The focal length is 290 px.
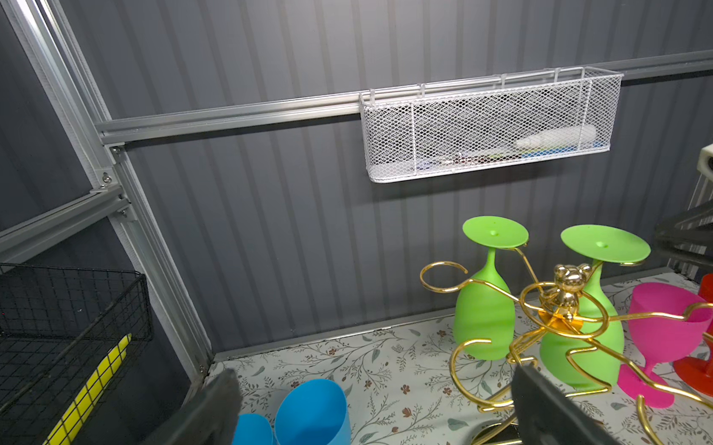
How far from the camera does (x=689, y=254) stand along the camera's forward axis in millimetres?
259

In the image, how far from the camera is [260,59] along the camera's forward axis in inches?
18.57

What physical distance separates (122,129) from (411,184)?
497 millimetres

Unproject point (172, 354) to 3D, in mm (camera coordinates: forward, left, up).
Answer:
(619, 375, -256)

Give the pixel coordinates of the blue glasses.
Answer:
[312, 420]

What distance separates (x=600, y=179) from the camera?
0.59 meters

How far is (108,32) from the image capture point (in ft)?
1.48

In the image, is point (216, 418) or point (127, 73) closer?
point (216, 418)

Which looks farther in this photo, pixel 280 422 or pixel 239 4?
pixel 239 4

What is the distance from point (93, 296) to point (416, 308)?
1.968ft

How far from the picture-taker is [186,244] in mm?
590

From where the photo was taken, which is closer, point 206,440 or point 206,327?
point 206,440

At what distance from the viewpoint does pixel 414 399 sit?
498 mm

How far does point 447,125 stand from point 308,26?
26.6 cm

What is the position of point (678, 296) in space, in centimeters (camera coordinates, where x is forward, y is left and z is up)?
(39.7, -48.8, -10.5)

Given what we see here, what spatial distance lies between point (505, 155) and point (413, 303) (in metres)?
0.40

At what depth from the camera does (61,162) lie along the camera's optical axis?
445 millimetres

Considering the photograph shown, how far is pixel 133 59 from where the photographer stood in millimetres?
464
